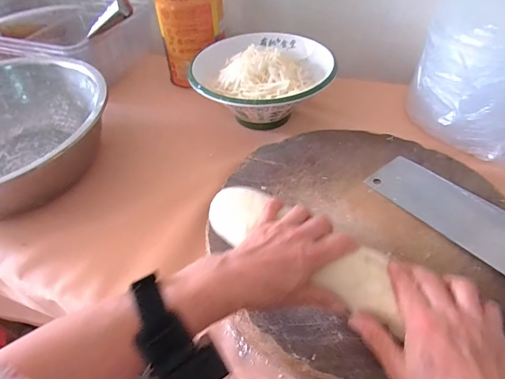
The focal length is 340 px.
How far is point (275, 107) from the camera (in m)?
0.534
